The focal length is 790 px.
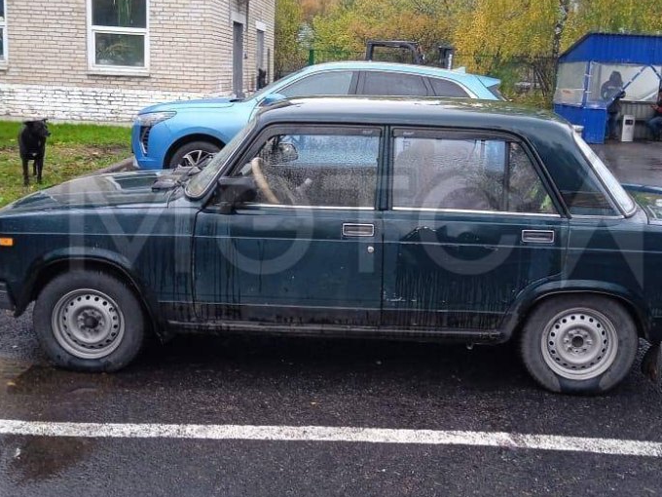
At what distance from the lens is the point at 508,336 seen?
4.40 metres

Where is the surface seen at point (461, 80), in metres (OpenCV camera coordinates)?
(1.47, -1.89, 8.77)

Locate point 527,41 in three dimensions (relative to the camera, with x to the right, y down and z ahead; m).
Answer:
(5.47, -5.77, 21.65)

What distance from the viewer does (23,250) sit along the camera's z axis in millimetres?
4518

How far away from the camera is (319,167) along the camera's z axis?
14.5 ft

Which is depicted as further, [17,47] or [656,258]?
[17,47]

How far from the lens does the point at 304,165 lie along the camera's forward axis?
174 inches

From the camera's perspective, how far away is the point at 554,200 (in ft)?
14.0

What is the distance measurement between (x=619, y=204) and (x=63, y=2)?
45.0ft

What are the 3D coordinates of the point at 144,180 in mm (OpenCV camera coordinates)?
(-1237, -451, 5269)

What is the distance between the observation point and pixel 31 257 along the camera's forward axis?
4.53m

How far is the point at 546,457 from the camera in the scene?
12.5 feet

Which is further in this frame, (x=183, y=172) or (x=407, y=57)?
(x=407, y=57)

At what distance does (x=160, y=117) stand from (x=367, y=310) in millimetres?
5811

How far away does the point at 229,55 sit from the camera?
17650 mm

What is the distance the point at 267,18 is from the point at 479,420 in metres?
20.8

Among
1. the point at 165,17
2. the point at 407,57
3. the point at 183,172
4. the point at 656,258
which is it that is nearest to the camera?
the point at 656,258

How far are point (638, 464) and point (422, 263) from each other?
4.78 ft

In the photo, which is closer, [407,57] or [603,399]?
[603,399]

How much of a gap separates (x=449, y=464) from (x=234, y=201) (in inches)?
69.6

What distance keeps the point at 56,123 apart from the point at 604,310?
13422 millimetres

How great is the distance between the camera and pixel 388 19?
32.9 metres

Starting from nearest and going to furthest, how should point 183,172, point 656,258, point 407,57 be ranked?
1. point 656,258
2. point 183,172
3. point 407,57
